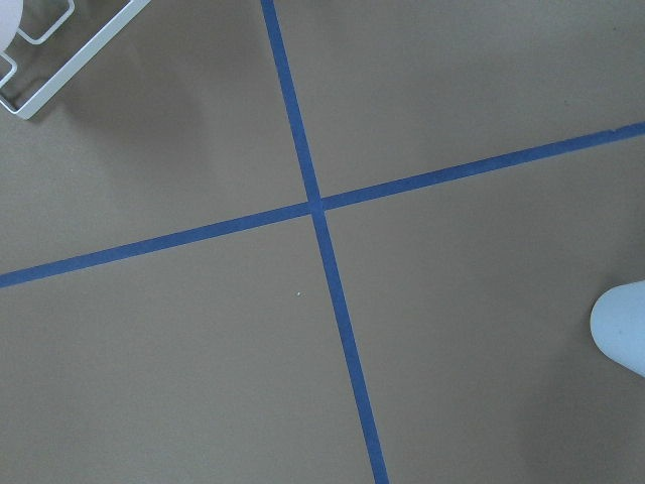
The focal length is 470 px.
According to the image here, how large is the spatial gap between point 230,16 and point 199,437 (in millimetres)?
326

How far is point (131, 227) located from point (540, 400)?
1.104 feet

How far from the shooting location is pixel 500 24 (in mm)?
366

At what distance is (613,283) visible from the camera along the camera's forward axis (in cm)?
35.3

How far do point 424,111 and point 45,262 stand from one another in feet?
1.036

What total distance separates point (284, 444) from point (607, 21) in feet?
1.343

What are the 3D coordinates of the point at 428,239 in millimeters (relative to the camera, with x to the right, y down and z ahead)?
(80, -4, 357)

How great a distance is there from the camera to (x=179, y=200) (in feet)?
1.191

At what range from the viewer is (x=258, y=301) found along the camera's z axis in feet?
1.171

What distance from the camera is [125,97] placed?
369mm

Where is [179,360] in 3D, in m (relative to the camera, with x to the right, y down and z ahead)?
(-0.109, 0.088, 0.356)

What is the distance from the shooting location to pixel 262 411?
0.352 m

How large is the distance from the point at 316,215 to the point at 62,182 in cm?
20.0

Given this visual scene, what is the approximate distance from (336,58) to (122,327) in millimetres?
265

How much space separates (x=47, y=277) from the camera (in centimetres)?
36.2

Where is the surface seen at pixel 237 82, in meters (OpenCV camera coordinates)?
(-0.067, -0.127, 0.368)

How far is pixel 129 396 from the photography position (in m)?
0.355

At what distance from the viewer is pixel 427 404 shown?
350 millimetres
